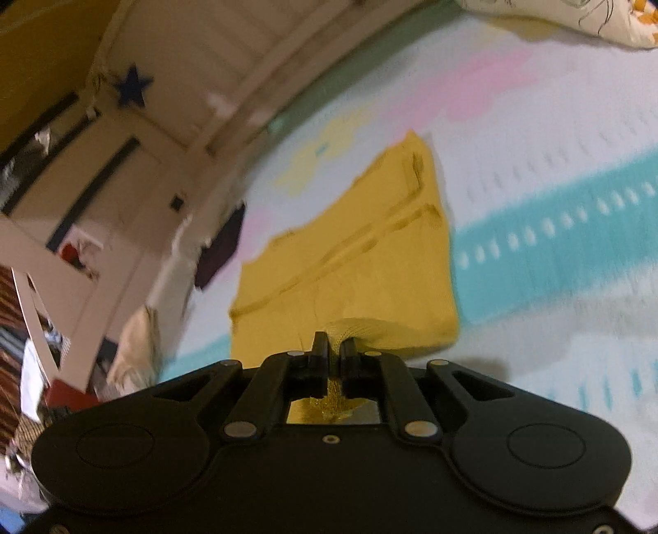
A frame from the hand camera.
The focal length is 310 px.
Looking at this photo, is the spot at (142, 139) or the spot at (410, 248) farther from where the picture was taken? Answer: spot at (142, 139)
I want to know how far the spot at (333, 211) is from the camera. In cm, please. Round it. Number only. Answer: 46
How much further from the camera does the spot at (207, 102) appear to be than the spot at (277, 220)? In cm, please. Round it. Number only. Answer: 50
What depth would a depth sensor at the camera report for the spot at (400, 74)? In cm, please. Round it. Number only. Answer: 61
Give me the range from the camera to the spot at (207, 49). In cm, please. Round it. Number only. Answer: 93
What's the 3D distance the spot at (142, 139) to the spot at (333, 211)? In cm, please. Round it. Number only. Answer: 128
